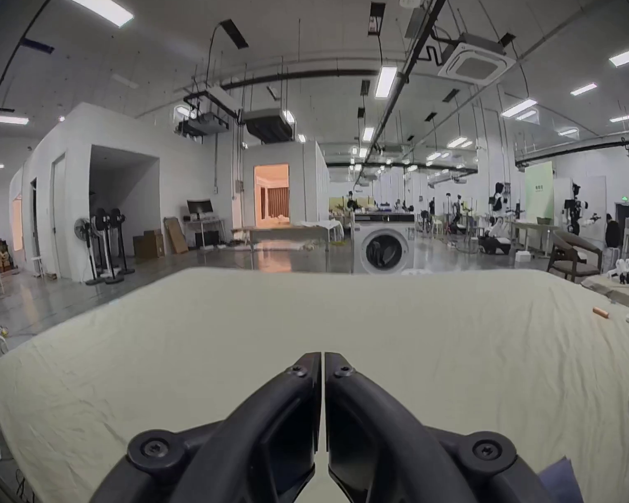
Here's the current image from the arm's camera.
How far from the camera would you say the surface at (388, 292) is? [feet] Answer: 2.7 feet
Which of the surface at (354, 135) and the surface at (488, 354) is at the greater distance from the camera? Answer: The surface at (354, 135)
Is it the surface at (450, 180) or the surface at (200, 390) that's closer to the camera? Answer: The surface at (200, 390)
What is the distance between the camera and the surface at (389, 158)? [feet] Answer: 26.2 feet
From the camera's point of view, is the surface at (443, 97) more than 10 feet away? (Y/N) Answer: Y
